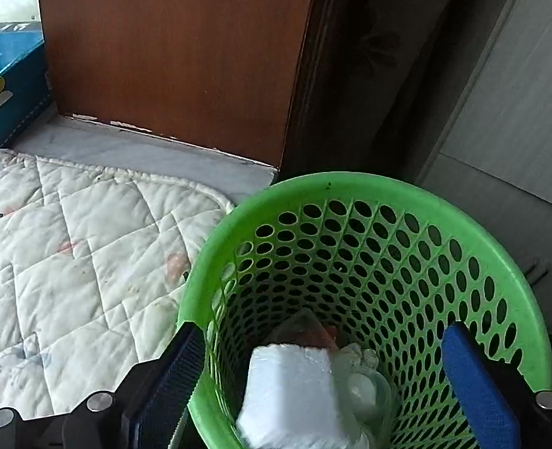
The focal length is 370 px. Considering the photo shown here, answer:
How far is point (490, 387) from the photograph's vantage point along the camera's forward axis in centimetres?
7.5

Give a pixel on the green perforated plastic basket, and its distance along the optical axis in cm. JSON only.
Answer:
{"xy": [521, 296], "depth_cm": 24.7}

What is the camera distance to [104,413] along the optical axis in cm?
7.2

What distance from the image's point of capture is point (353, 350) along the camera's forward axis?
41.4 cm

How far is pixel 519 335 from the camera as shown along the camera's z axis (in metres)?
0.240

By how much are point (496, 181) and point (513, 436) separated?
1.951 ft

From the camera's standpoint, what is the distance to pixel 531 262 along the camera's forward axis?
65.5 cm

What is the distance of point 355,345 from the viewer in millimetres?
422

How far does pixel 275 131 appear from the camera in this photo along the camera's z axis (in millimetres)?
341

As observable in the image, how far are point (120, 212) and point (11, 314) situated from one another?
134mm

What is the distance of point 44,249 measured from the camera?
0.281 metres

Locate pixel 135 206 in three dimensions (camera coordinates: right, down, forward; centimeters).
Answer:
(-12.7, -1.6, 31.7)

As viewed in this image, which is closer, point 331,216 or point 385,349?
point 331,216

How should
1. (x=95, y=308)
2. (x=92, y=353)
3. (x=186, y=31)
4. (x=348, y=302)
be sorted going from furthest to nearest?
1. (x=348, y=302)
2. (x=186, y=31)
3. (x=95, y=308)
4. (x=92, y=353)

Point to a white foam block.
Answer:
(293, 402)

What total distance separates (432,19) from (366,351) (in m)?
0.503

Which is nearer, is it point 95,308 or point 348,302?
point 95,308

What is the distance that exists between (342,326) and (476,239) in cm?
21.6

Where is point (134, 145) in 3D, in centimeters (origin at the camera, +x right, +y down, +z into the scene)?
(-15.4, -8.4, 37.7)
